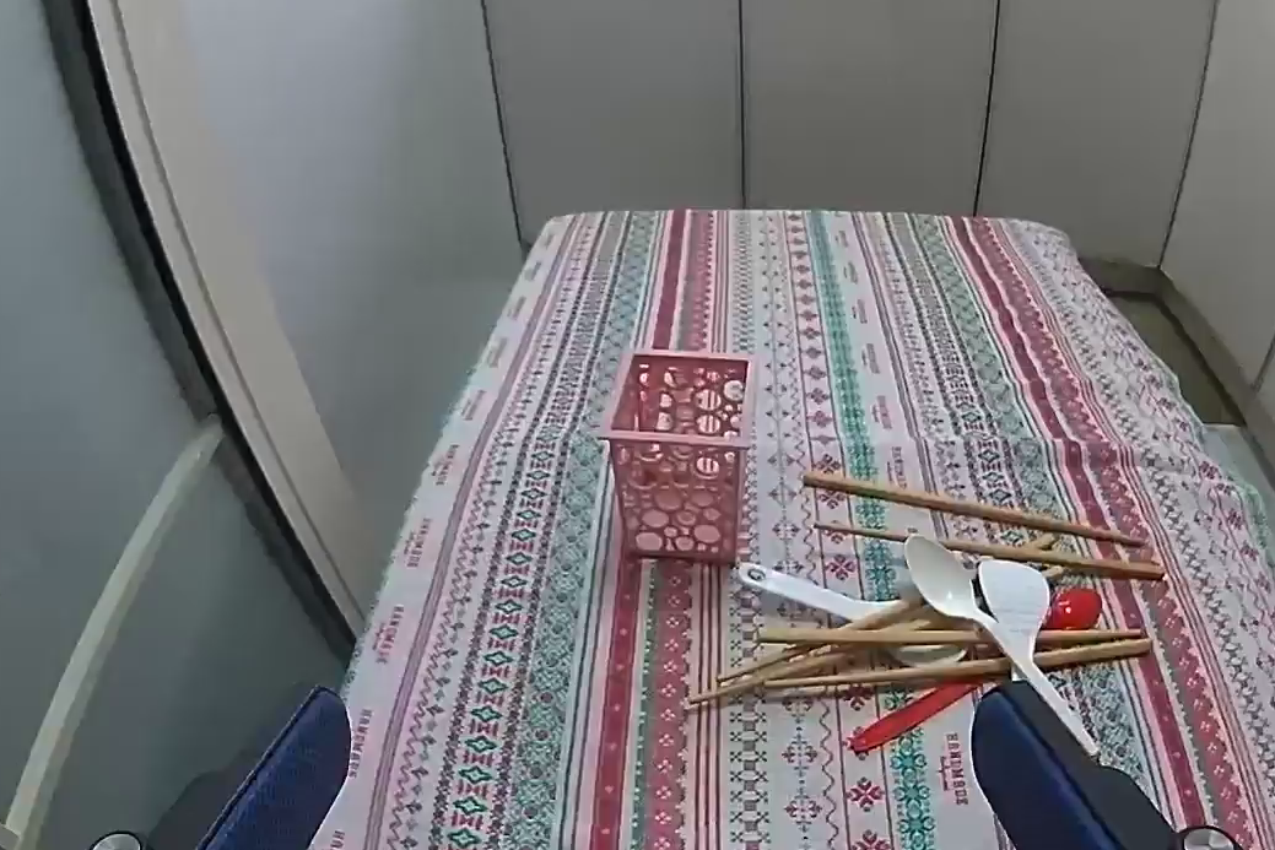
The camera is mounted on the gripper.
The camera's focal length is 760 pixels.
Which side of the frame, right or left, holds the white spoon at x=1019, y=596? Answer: Right
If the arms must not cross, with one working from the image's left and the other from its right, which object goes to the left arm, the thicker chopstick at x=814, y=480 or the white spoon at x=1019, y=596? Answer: The thicker chopstick
